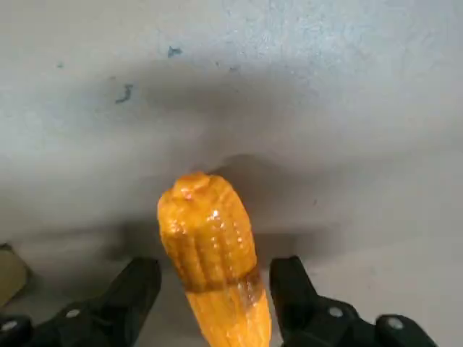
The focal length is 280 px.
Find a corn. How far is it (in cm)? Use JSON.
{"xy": [206, 235], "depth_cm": 12.6}
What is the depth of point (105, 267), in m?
0.19
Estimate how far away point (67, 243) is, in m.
0.18
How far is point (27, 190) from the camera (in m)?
0.17
